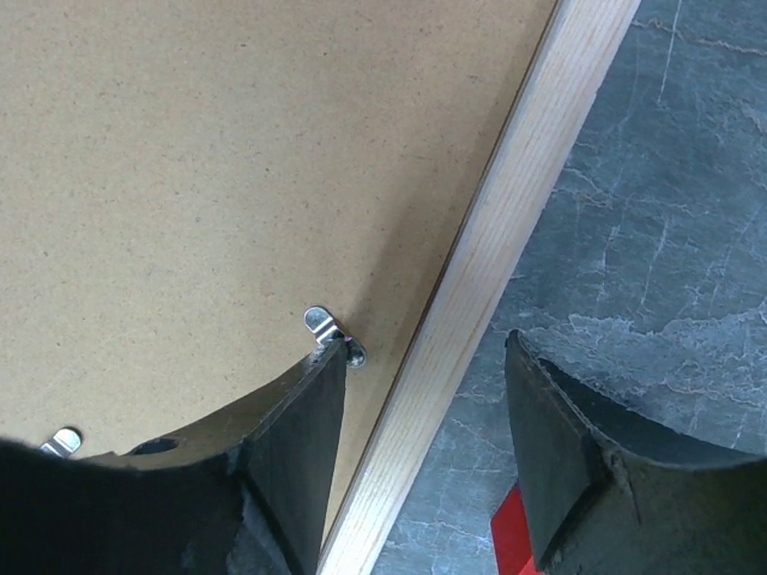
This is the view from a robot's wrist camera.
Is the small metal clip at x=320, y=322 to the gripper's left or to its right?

left

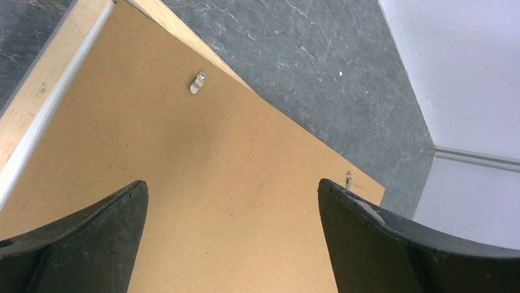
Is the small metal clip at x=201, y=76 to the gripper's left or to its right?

left

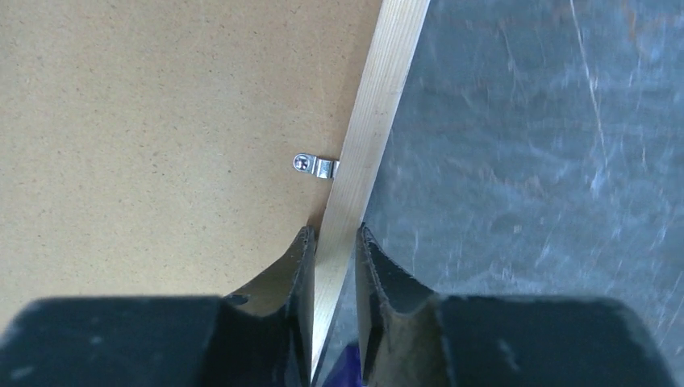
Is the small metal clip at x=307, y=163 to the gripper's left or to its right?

left

